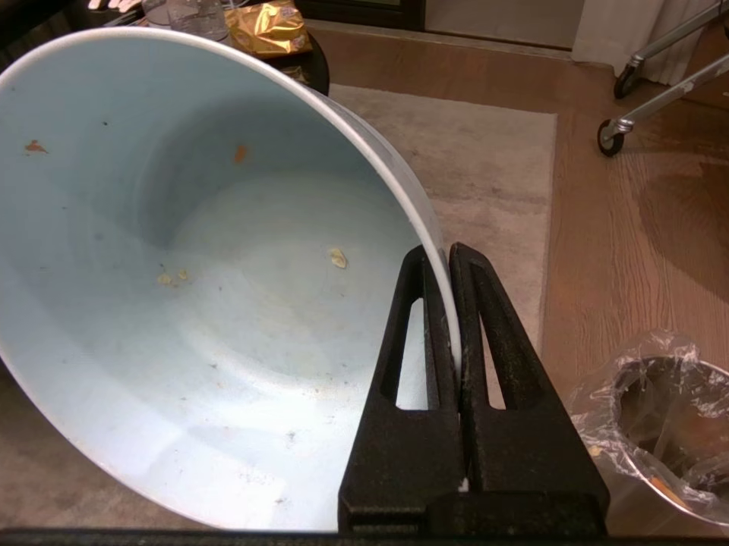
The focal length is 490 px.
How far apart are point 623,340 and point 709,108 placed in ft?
3.830

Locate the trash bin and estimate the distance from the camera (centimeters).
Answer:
[667, 362], 56.1 centimeters

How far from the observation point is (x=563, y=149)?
1.431m

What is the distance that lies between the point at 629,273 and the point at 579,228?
0.560ft

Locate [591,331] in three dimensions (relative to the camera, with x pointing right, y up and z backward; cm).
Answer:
(47.6, -12.2, -98.4)

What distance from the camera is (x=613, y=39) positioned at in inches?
67.66

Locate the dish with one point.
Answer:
(184,302)

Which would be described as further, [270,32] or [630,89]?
[630,89]

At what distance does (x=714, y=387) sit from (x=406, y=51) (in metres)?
1.699

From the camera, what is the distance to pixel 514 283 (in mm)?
1065

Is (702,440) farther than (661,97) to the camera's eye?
No

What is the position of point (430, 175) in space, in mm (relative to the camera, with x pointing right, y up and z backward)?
(184, 266, -1330)

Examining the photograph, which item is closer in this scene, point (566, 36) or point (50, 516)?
point (50, 516)

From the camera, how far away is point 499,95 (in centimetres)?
165.7

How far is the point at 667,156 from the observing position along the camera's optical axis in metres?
1.408

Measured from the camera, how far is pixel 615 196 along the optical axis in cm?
128.5

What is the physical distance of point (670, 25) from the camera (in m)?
1.554

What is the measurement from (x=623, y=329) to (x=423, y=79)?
45.42 inches

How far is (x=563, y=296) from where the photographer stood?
104.5cm
